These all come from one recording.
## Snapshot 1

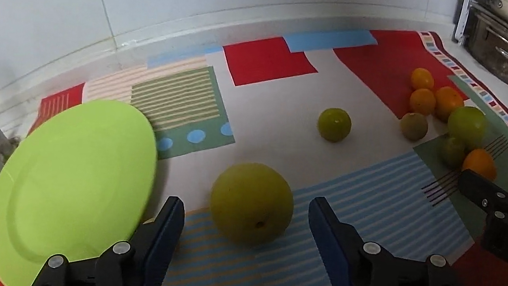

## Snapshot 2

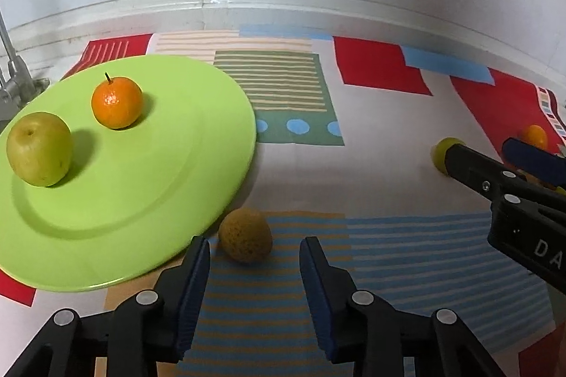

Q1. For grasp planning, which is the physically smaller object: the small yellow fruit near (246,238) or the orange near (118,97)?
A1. small yellow fruit

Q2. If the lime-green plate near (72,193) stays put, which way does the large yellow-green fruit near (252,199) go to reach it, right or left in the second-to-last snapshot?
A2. left

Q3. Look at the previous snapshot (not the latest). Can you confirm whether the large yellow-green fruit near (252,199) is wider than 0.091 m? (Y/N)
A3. N

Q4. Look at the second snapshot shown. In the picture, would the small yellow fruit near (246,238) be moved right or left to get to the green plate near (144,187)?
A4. left

